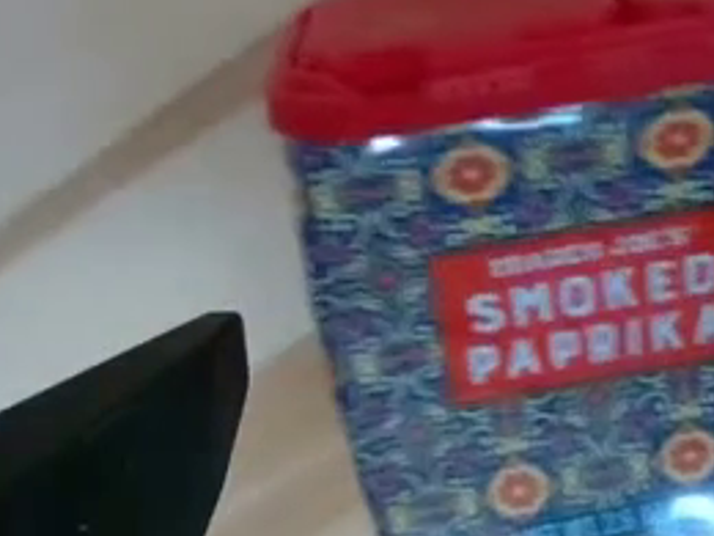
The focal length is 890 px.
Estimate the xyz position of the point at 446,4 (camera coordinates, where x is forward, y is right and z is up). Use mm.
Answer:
(109, 11, 33)

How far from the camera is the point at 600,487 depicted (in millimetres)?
110

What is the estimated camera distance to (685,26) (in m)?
0.085

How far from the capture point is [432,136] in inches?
3.55

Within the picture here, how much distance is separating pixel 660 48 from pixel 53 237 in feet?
0.326

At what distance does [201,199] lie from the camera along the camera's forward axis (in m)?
0.143

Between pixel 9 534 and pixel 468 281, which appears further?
pixel 468 281

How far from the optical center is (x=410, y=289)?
0.100 metres

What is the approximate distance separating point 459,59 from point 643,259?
3.0 cm

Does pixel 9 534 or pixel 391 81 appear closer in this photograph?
pixel 9 534

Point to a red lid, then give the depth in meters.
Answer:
[550, 34], 0.088 meters

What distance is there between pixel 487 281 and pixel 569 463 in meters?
0.028

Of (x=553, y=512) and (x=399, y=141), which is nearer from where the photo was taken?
(x=399, y=141)

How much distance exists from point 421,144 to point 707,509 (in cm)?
6.0

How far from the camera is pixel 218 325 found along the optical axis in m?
0.104

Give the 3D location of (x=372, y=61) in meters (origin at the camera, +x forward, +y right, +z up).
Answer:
(0.091, 0.002, 0.021)

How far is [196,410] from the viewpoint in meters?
0.097

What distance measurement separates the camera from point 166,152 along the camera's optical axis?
14.0 cm
